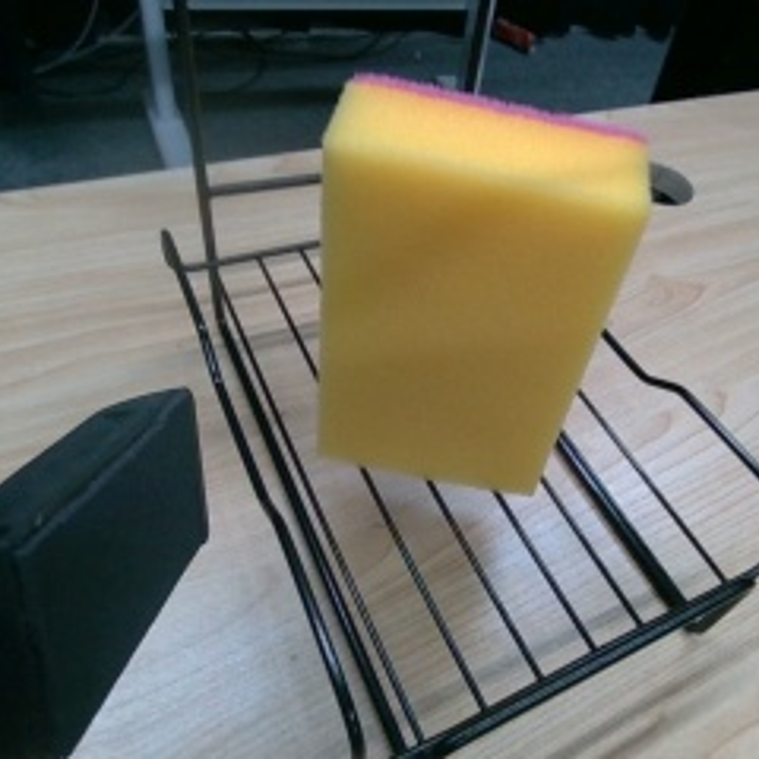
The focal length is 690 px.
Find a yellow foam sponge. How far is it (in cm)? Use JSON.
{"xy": [485, 194], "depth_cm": 14.0}
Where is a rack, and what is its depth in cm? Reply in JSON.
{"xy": [491, 592], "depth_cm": 21.5}
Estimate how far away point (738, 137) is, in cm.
48.7
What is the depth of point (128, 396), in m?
0.26
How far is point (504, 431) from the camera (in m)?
0.19
